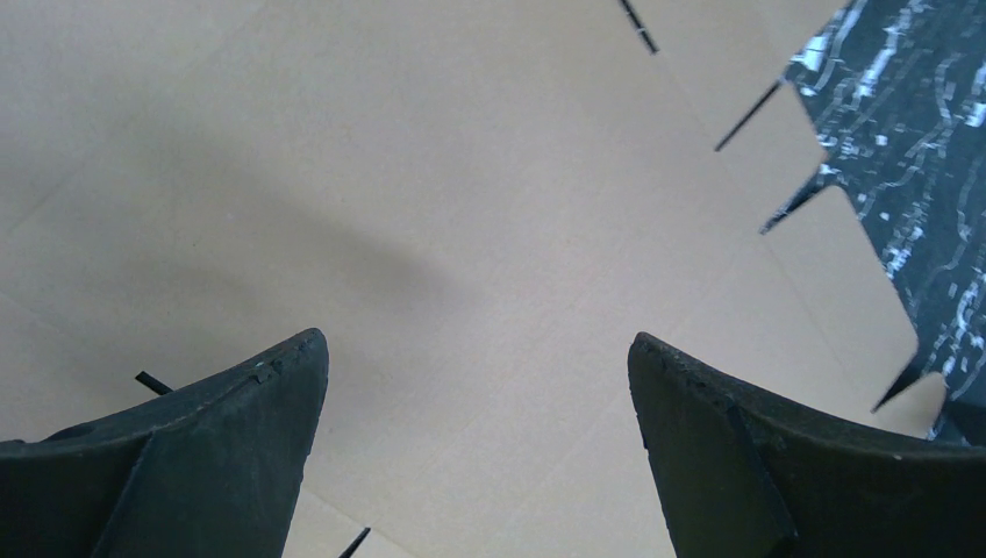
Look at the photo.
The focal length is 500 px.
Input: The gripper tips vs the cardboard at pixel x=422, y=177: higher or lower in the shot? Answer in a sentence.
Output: The gripper tips are lower in the shot.
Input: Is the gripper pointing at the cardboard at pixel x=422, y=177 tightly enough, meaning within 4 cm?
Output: yes
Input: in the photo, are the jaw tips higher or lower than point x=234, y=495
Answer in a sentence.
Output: The jaw tips are higher in the photo.
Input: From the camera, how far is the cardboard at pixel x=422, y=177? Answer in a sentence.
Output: In camera coordinates, the cardboard at pixel x=422, y=177 has a depth of 21.2 cm.
